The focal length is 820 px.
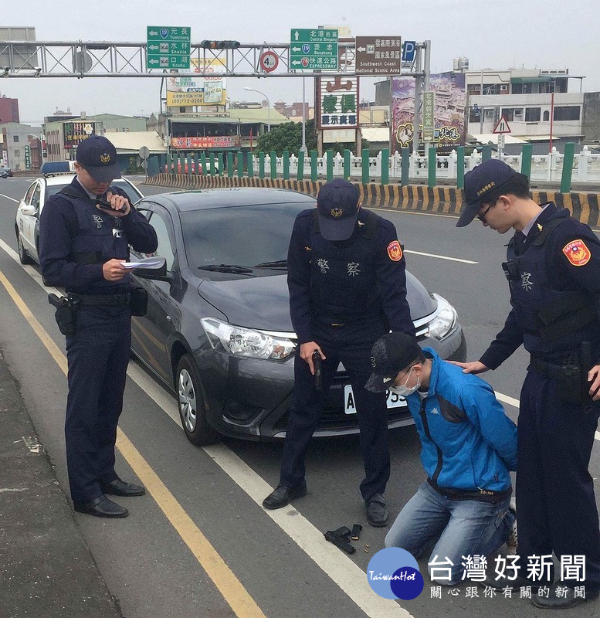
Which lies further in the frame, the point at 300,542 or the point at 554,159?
the point at 554,159

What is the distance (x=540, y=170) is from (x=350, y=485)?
1822 centimetres

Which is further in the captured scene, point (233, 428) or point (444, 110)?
point (444, 110)

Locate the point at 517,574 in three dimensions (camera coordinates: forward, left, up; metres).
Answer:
(3.51, -0.93, -1.13)

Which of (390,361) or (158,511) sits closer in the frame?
(390,361)

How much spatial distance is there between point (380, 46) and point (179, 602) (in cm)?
3224

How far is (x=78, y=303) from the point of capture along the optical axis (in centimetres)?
416

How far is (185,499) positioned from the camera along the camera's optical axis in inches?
177

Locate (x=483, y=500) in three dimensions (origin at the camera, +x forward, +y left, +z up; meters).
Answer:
(3.62, -0.81, -0.84)

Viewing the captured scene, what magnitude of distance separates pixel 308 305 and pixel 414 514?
1168 millimetres

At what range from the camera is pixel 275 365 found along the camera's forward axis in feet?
15.1

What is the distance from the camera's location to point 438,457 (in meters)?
3.71

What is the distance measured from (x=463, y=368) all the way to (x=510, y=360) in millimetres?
3294

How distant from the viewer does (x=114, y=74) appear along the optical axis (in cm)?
3475

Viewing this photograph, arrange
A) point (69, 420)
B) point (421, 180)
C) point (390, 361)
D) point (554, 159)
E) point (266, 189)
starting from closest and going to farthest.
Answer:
point (390, 361) → point (69, 420) → point (266, 189) → point (554, 159) → point (421, 180)

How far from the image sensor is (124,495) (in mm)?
4512

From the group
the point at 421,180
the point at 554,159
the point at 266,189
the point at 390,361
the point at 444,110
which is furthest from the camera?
the point at 444,110

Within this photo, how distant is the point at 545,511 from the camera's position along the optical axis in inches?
135

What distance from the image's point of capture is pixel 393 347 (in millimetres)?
3455

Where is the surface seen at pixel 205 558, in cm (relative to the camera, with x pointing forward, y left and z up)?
(382, 44, -116)

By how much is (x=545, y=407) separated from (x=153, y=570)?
187 cm

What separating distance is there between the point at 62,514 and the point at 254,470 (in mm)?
1214

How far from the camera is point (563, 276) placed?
314 centimetres
